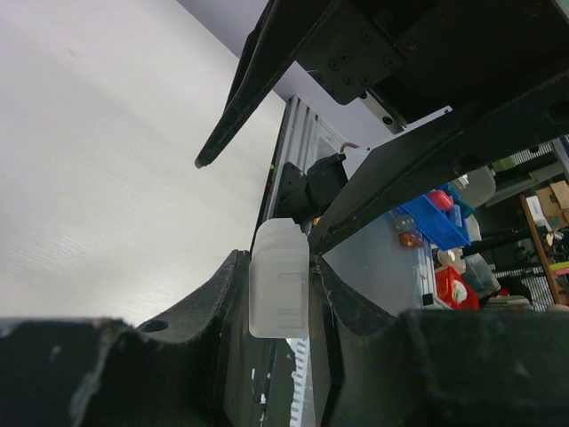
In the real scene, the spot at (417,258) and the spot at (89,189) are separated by 31.5in, point to point.
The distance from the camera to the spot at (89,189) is 15.3in.
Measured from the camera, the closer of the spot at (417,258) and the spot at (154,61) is the spot at (154,61).
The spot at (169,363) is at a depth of 1.9in.
